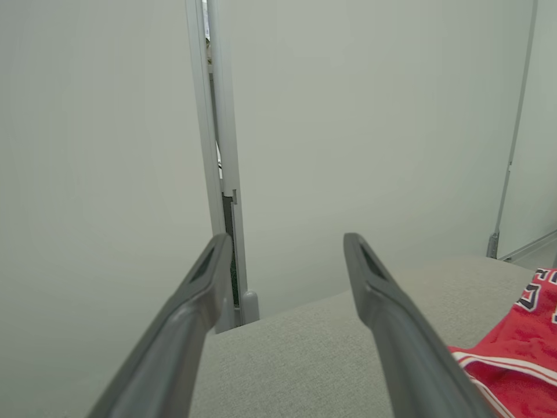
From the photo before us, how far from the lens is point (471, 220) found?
0.978m

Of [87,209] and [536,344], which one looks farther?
[87,209]

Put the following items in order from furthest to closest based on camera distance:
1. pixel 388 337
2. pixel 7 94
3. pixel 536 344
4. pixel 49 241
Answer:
pixel 49 241
pixel 7 94
pixel 536 344
pixel 388 337

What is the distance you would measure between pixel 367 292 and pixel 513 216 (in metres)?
1.321

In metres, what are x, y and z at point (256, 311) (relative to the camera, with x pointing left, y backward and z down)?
(0.056, -0.729, 0.267)

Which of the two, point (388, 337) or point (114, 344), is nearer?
point (388, 337)

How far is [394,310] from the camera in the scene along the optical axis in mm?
70

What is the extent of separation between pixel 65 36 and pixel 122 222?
32.5 cm

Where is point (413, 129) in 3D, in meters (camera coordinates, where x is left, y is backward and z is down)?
(-0.380, -0.786, -0.223)

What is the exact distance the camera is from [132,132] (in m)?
0.544

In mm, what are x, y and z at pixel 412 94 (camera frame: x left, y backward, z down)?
(-359, -754, -309)

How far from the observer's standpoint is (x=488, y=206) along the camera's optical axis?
39.15 inches

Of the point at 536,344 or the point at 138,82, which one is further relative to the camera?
the point at 138,82

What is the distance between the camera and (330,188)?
0.731 metres

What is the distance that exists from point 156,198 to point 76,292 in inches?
9.47

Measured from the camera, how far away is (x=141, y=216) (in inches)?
22.87

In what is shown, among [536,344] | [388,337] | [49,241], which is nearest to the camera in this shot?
[388,337]

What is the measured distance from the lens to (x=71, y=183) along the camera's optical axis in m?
0.521

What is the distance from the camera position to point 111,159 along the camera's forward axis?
53.9cm

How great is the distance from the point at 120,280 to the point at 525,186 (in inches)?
54.09

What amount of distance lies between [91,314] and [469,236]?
46.00 inches

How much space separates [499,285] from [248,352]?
0.431 metres

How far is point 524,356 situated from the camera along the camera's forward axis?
254 mm
